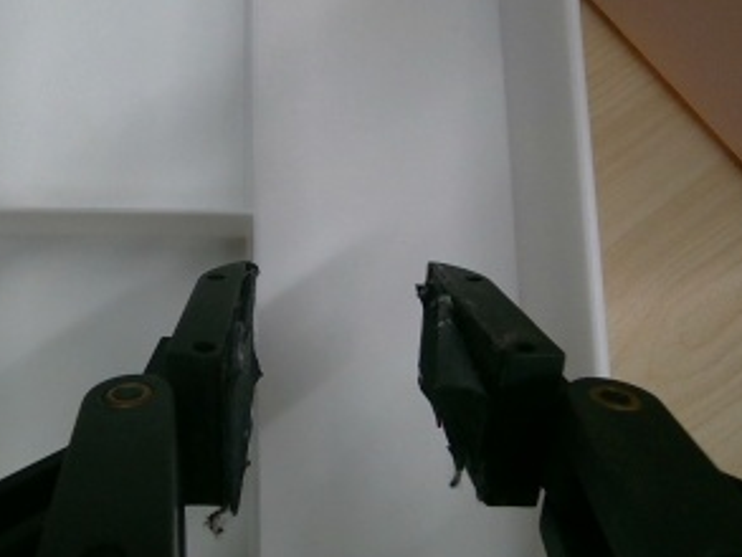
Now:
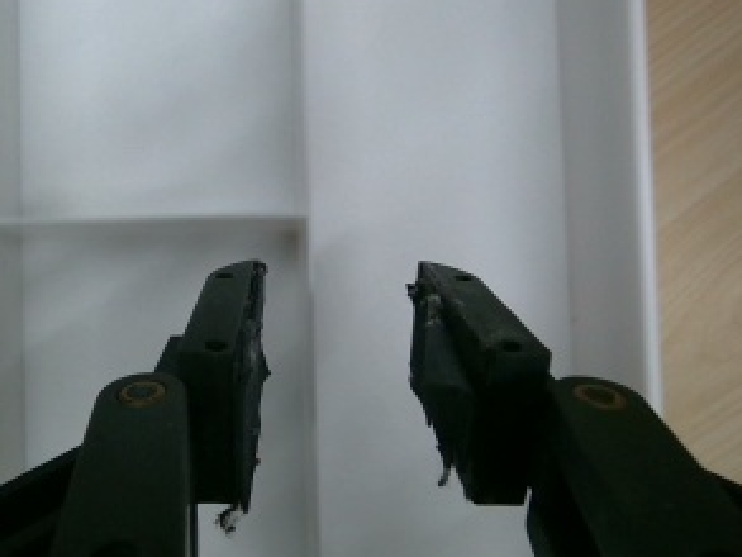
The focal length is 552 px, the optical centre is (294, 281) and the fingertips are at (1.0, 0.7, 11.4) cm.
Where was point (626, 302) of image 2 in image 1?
[576, 314]
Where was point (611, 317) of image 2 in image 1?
[562, 331]
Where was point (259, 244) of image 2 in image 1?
[204, 248]
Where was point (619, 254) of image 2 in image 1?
[566, 268]
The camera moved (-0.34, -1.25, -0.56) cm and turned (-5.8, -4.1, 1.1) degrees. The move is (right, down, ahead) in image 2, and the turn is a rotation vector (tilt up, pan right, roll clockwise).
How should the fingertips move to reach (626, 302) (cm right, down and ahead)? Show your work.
Same point in image 1: (576, 314)
Lens distortion: small
Corrected for the turn = (576, 314) rotated by (5.8, 4.1, -1.1) degrees = (628, 252)
Parallax in y = 252 - 302 = -50 px
Pixels from centre = 252 - 281 = -29 px
Depth = (focal length × move down - pixels from centre × move ahead) / parallax = (552 × (-1.25) - (-29) × (-0.56)) / (-50) = (-690 - 16.24) / (-50) = -706.24 / (-50) = 14.1 cm
Right of the camera = (x - centre x) × depth / focal length = (626 - 294) × 14.1 / 552 = 8.5 cm
Down from the camera = (y - centre y) × depth / focal length = (302 - 281) × 14.1 / 552 = 0.5 cm
Offset = (right, down, depth) - fingertips = (8.5, 0.5, 14.1) - (1.0, 0.7, 11.4) = (7.5, -0.2, 2.7) cm
Between the fingers? no
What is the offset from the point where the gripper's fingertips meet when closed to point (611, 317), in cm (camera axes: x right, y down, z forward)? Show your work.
Same point in image 1: (562, 331)
Lens distortion: small
Corrected for the turn = (562, 331) rotated by (5.8, 4.1, -1.1) degrees = (612, 270)
Parallax in y = 270 - 317 = -47 px
Pixels from centre = 270 - 281 = -11 px
Depth = (focal length × move down - pixels from centre × move ahead) / parallax = (552 × (-1.25) - (-11) × (-0.56)) / (-47) = (-690 - 6.16) / (-47) = -696.16 / (-47) = 14.8 cm
Right of the camera = (x - centre x) × depth / focal length = (611 - 294) × 14.8 / 552 = 8.5 cm
Down from the camera = (y - centre y) × depth / focal length = (317 - 281) × 14.8 / 552 = 1.0 cm
Offset = (right, down, depth) - fingertips = (8.5, 1.0, 14.8) - (1.0, 0.7, 11.4) = (7.5, 0.3, 3.4) cm
Between the fingers? no
